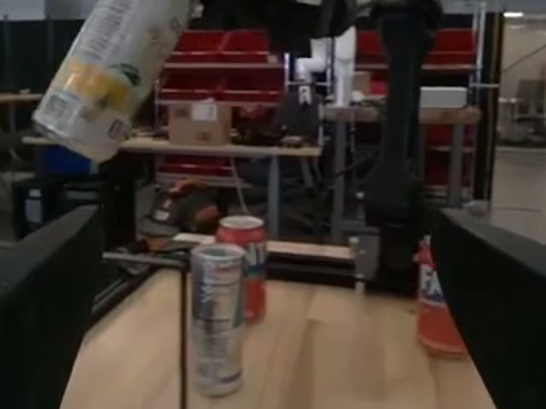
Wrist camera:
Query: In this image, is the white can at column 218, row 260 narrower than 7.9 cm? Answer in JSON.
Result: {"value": true}
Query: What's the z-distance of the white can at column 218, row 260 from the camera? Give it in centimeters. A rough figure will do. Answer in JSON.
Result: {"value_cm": 49}
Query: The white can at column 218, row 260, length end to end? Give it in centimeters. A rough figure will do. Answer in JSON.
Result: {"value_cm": 14}
